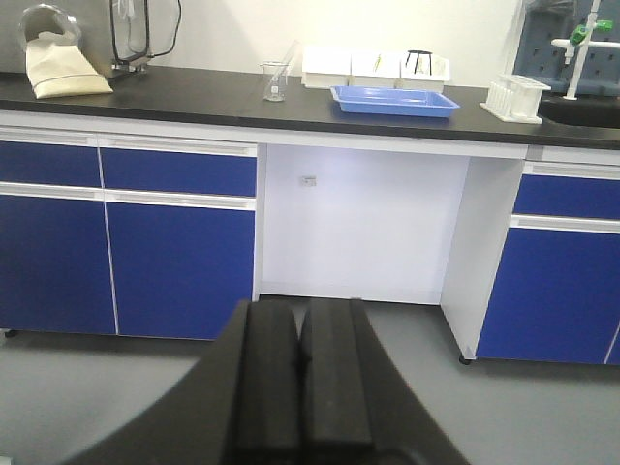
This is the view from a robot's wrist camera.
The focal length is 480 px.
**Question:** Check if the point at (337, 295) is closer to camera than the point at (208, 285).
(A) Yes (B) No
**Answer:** (B)

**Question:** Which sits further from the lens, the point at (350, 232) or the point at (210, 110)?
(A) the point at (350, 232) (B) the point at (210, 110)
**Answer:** (A)

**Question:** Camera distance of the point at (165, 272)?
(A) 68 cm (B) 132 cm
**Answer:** (B)

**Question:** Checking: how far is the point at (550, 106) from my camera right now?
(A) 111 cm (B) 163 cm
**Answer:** (B)

